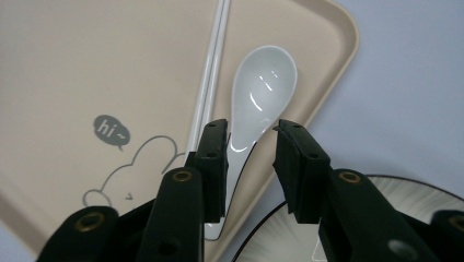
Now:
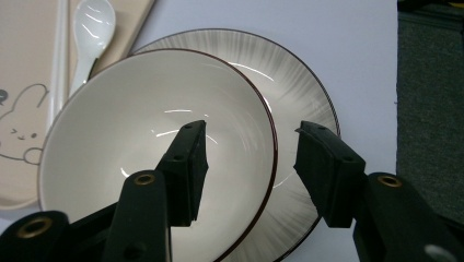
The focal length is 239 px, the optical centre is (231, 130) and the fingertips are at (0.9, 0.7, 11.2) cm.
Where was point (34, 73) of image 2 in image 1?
[164, 125]
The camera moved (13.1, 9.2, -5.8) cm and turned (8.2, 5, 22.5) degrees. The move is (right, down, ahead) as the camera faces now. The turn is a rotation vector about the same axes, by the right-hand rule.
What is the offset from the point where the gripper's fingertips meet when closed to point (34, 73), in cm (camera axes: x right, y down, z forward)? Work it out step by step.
Match in image 1: (164, 125)
Lens distortion: small
Corrected for the turn = (164, 125) rotated by (-8.2, -5, -22.5) degrees = (150, 190)
Parallax in y = 190 - 73 = 117 px
Pixels from centre = 190 - 130 = 60 px
Depth = (focal length × move down - pixels from centre × move ahead) / parallax = (239 × 9.2 - 60 × (-5.8)) / 117 = (2198.8 - (-348)) / 117 = 2546.8 / 117 = 21.8 cm
Right of the camera ≈ -18.2 cm
Down from the camera ≈ -5.3 cm
Offset = (right, down, depth) - fingertips = (-18.2, -5.3, 21.8) - (0.9, 0.7, 11.2) = (-19.1, -6.0, 10.6) cm
Is that point where the fingertips would close? no
